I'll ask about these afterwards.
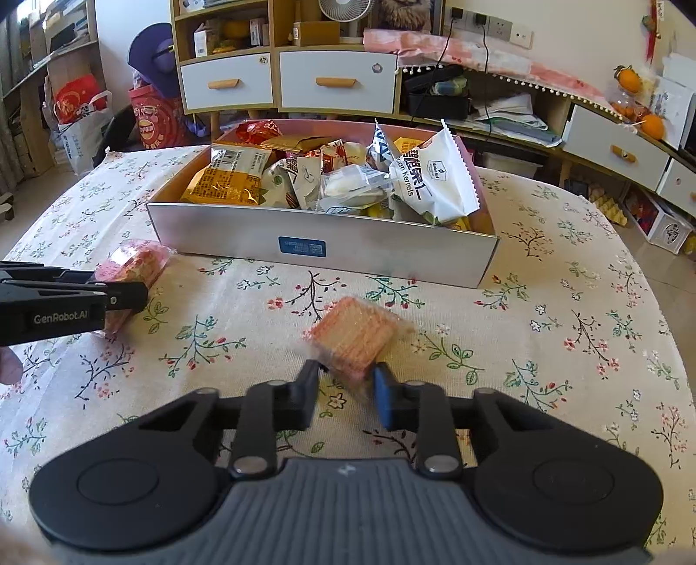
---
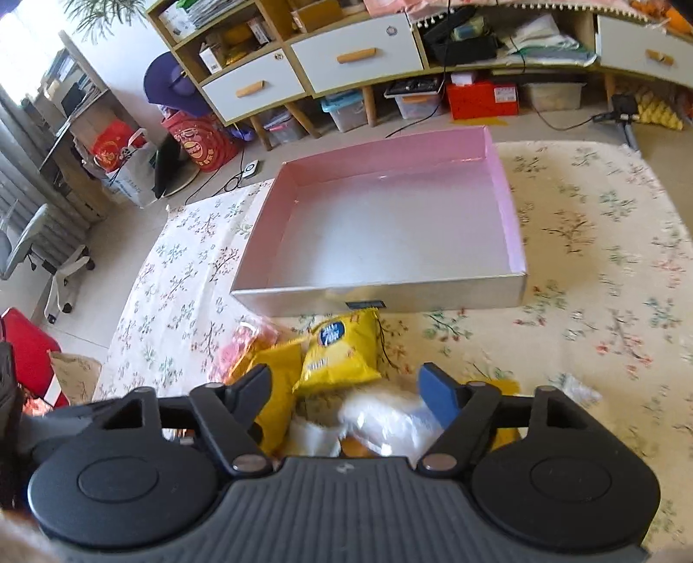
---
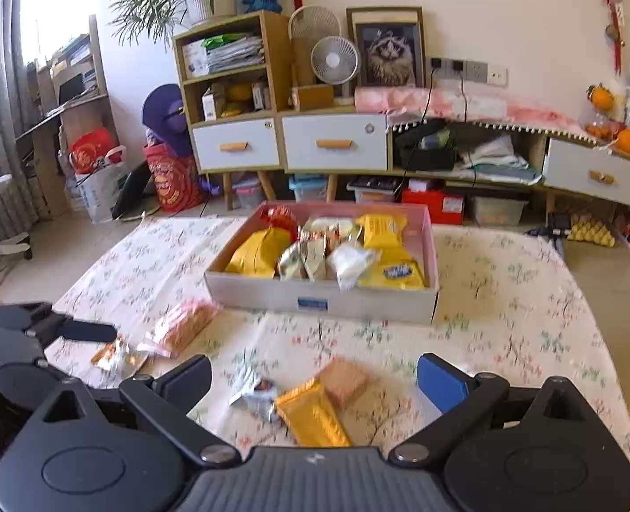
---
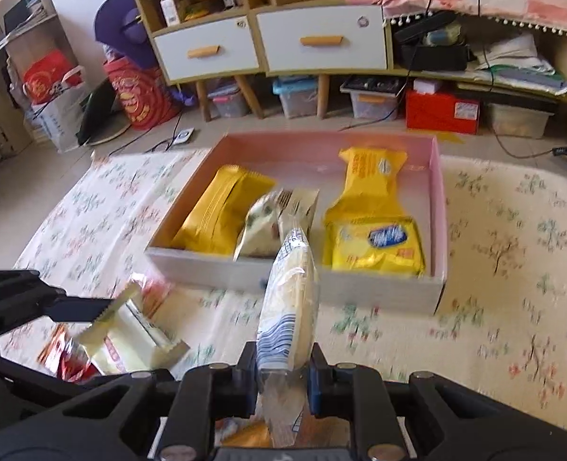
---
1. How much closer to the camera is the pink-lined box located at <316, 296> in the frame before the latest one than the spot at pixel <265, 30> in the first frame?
50.2 centimeters
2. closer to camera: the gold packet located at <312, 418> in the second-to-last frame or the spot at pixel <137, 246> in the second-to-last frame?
The gold packet located at <312, 418> in the second-to-last frame
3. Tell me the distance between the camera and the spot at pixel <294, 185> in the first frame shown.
Around 23.2 centimeters
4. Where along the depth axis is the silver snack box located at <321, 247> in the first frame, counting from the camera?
Around 21.3 centimeters
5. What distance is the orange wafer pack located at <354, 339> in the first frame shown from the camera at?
Around 14.7 centimeters
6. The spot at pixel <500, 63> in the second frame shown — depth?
Around 66.7 centimeters
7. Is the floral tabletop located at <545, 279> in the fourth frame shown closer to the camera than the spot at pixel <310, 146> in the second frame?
Yep
